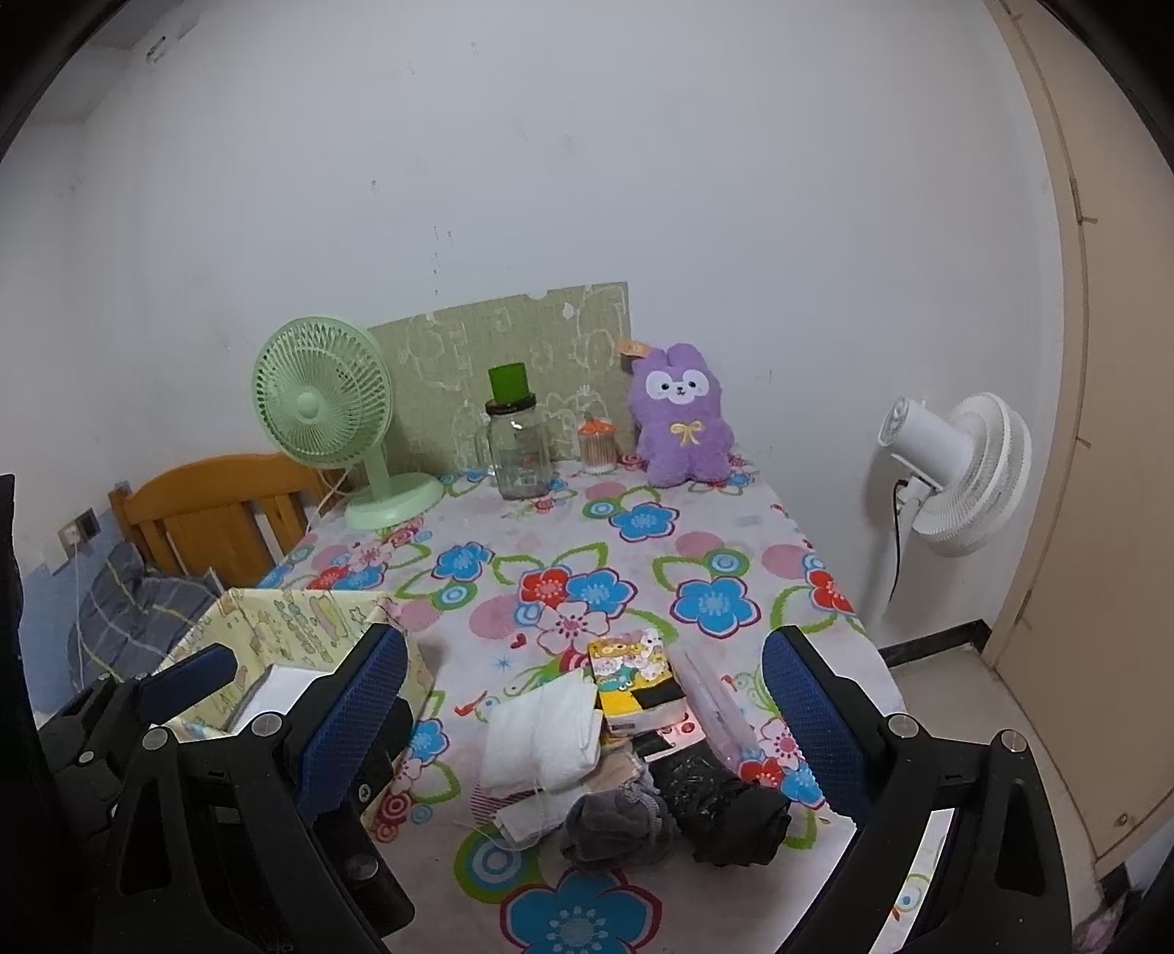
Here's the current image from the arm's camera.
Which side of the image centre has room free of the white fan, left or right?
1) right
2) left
2
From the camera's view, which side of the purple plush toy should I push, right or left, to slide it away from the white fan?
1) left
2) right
2
